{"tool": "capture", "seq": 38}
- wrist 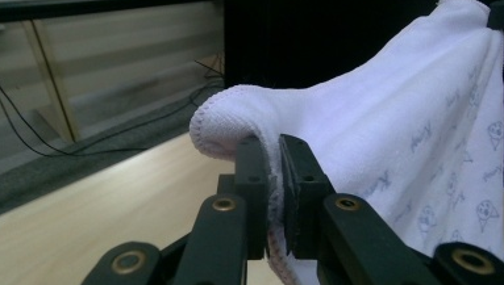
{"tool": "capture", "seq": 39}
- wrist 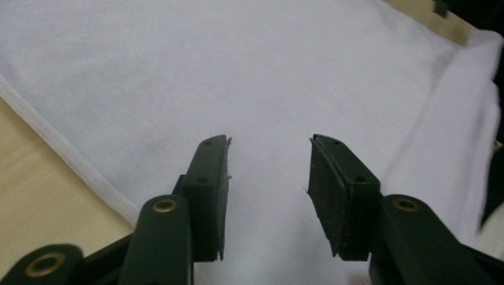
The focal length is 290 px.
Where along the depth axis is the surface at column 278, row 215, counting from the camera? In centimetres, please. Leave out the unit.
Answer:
16.3
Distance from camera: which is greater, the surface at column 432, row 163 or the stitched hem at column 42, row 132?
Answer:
surface at column 432, row 163
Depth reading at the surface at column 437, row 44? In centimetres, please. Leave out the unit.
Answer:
34.7
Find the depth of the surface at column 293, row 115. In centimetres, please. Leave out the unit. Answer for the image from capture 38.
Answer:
14.9
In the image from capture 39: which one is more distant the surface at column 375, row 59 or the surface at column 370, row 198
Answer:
surface at column 375, row 59
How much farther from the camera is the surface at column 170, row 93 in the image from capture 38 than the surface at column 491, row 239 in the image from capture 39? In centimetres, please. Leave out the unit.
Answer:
163.8
